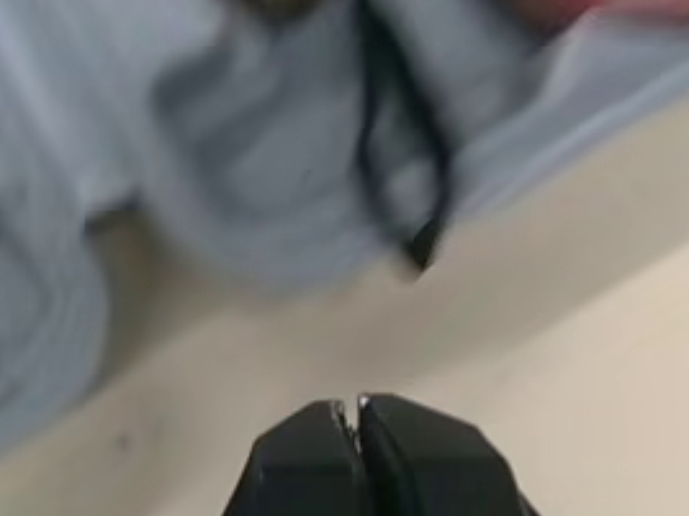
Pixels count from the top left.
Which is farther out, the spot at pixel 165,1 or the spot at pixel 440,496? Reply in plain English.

the spot at pixel 165,1

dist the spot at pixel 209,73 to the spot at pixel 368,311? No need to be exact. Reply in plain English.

approx 4 cm

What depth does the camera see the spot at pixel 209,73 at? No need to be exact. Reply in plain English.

About 14 cm from the camera.

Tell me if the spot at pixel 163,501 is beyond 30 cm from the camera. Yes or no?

No

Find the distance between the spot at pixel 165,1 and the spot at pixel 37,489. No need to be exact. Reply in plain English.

7 cm or so.

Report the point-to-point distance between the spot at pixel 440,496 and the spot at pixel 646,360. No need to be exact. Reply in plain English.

8 cm or so.

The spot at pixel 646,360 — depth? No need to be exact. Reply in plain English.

It's roughly 15 cm from the lens.

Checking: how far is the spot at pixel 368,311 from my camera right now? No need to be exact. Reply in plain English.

That's 14 cm.

